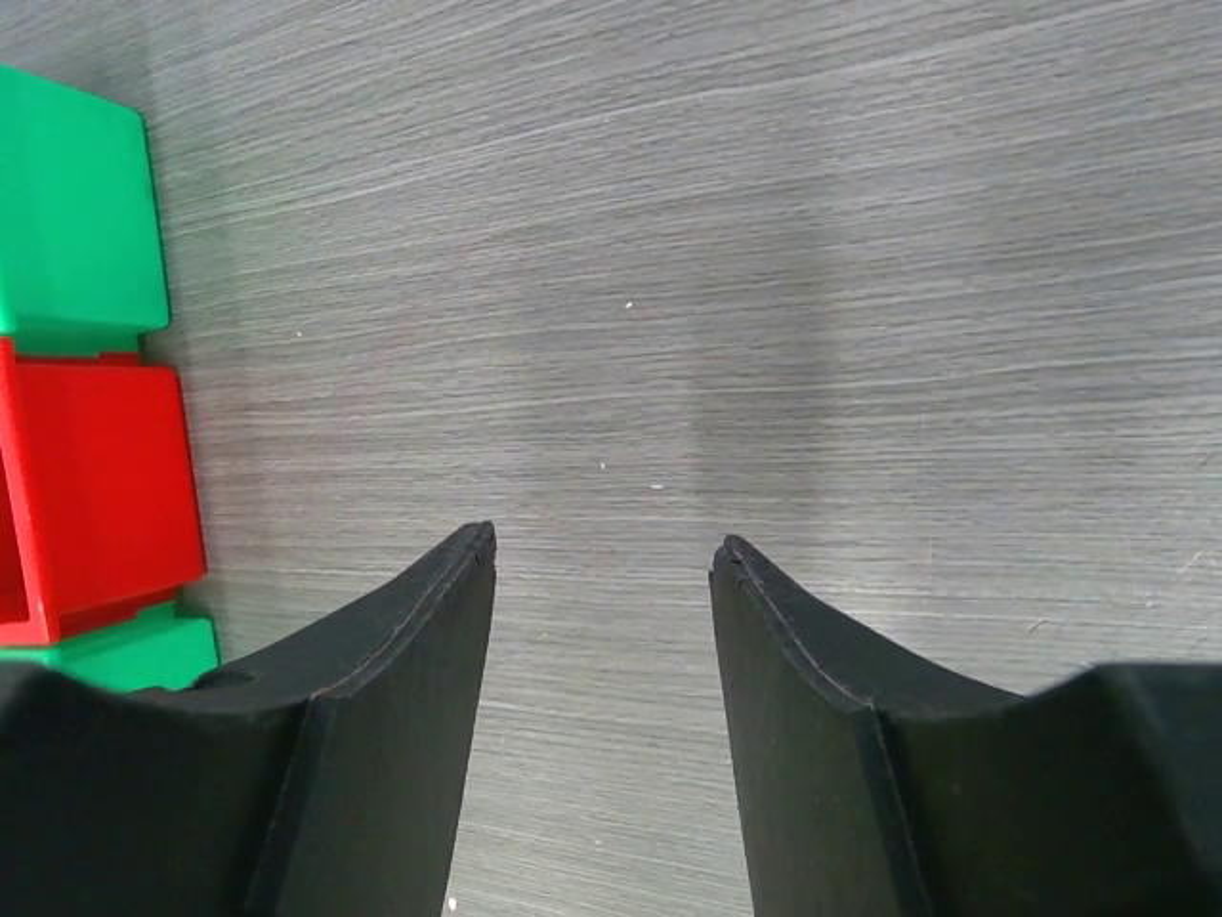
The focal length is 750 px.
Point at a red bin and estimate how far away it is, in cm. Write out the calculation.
Pixel: (100, 514)
Opposite edges: (102, 358), (102, 625)
Size in pixels = 625 − 358 = 267 px
Real size ≈ 11.6 cm
Distance = focal length × real size ÷ size in pixels = 750 × 11.6 ÷ 267 = 32.6 cm
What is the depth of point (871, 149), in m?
0.227
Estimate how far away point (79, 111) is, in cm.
31.9
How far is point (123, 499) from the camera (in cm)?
32.1
